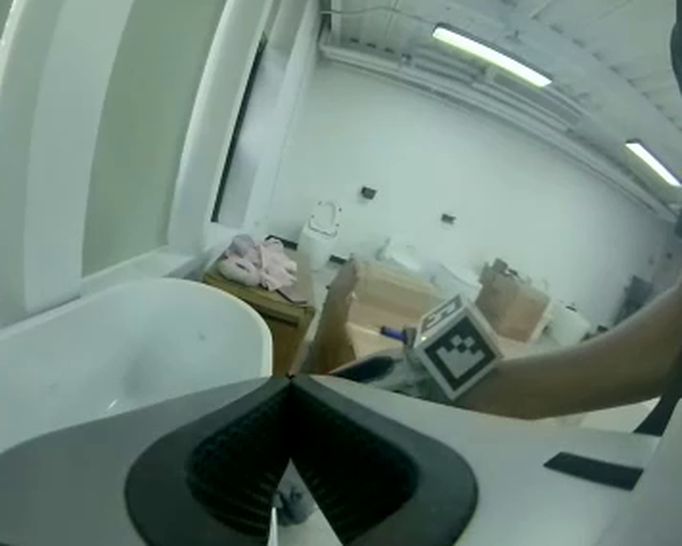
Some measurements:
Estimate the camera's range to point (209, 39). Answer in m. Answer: 1.077
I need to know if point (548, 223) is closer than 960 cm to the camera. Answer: yes
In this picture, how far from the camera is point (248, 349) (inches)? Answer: 37.8
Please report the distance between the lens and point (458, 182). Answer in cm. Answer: 381.2
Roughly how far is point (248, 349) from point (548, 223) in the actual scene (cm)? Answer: 474.8
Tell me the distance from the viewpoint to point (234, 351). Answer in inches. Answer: 39.9
